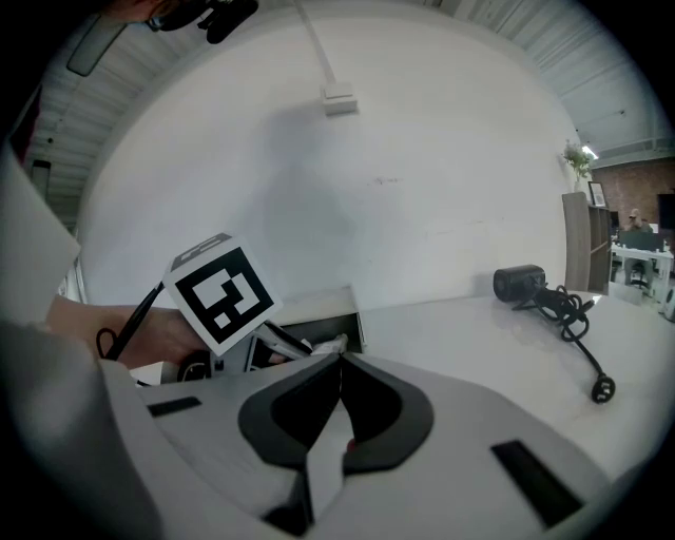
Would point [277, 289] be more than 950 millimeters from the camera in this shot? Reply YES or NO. NO
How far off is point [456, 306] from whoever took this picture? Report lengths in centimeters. 30.7 centimeters
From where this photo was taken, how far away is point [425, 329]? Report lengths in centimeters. 26.0 centimeters
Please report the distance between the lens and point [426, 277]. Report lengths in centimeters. 38.1 centimeters
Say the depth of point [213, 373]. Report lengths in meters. 0.088 meters
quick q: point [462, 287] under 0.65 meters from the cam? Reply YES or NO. YES
